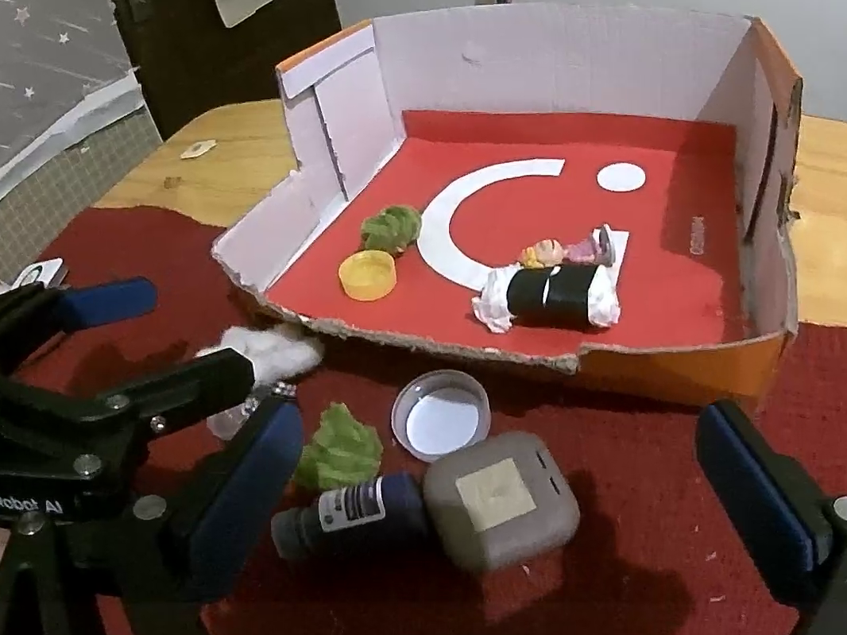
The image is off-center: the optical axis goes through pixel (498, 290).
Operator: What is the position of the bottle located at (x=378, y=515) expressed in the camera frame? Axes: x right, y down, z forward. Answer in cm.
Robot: -3.9, 8.5, 14.7
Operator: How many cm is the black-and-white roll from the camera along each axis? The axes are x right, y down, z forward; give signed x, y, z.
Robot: 3.0, 1.4, 21.2
